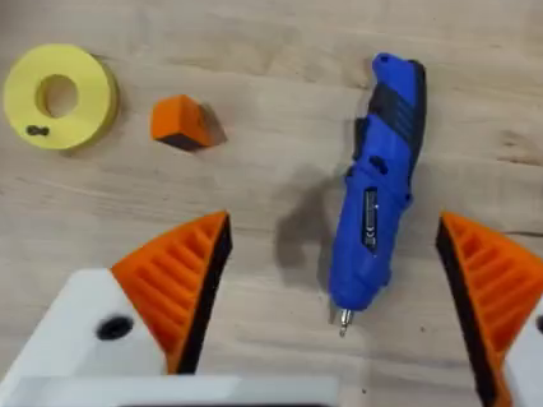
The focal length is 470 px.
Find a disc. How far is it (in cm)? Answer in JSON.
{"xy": [59, 93], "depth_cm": 40.2}
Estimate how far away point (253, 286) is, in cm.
40.0
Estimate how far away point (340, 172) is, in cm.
40.1
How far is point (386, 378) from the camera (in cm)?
39.8
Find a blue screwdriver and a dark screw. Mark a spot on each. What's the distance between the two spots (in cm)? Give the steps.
Blue screwdriver: pixel (383, 189), depth ≈ 35.9 cm
Dark screw: pixel (36, 132), depth ≈ 37.8 cm
Difference across the image ≈ 28.2 cm
Depth difference = 37.8 − 35.9 = 1.9 cm
Straight-line distance = √(difference across the image² + depth difference²) = √(28.2² + 1.9²) = 28.3 cm
